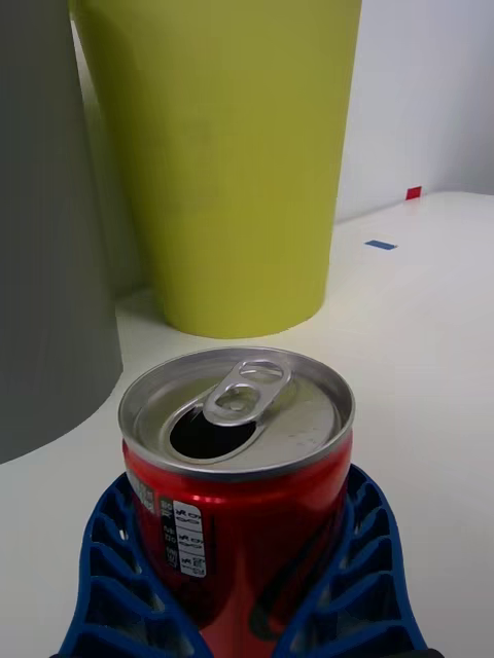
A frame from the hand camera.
- depth of the point at 125,109: 25.1 centimetres.
- depth to the point at 409,253: 47.2 centimetres.
- front-most of the point at 26,374, the point at 32,98: The point at 32,98.
